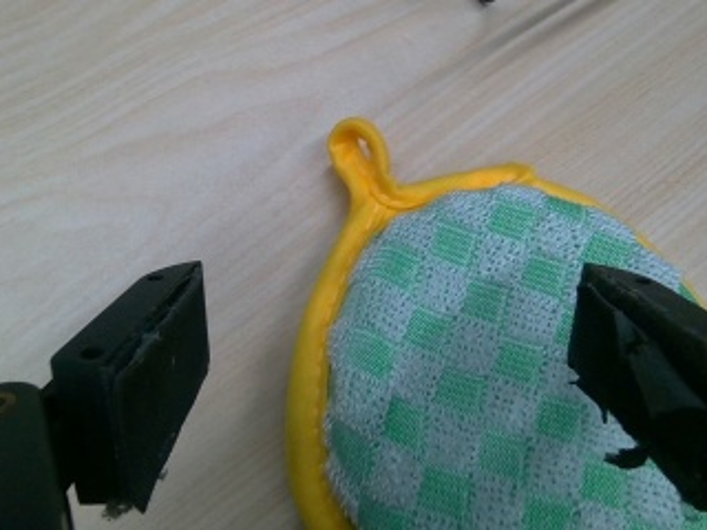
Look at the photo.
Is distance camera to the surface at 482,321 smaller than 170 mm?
yes
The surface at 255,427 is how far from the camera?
129 mm
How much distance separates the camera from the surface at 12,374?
125 mm
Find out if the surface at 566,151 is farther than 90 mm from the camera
yes
